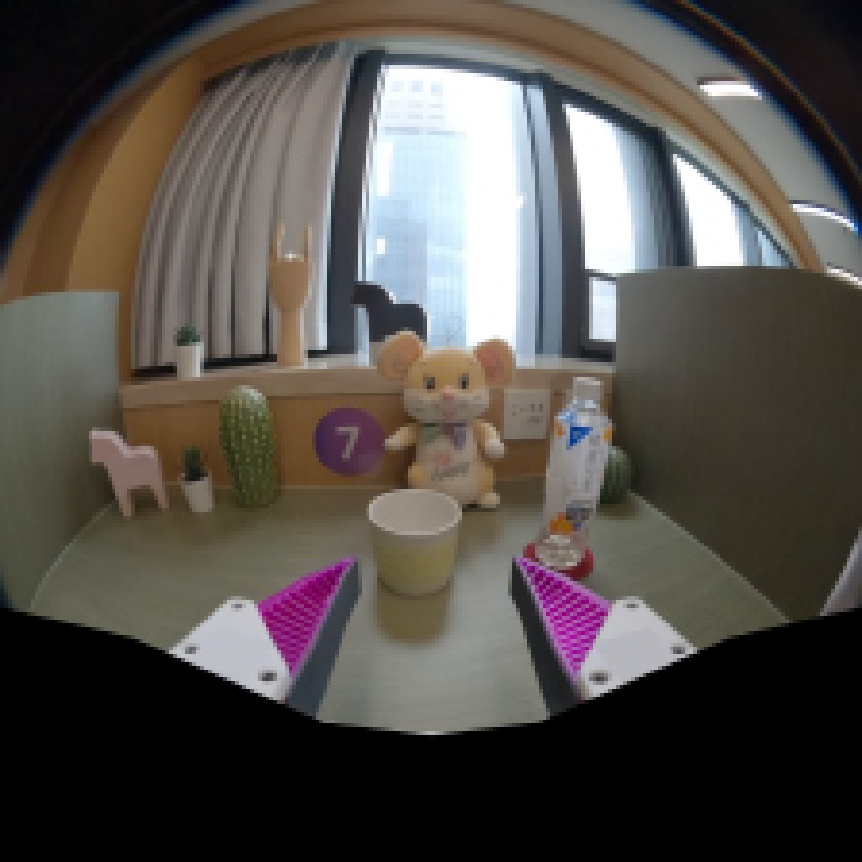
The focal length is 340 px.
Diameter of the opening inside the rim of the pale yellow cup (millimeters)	86
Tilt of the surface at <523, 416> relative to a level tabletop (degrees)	89
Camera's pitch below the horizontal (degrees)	17
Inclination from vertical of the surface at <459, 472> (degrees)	19
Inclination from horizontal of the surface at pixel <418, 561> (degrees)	86
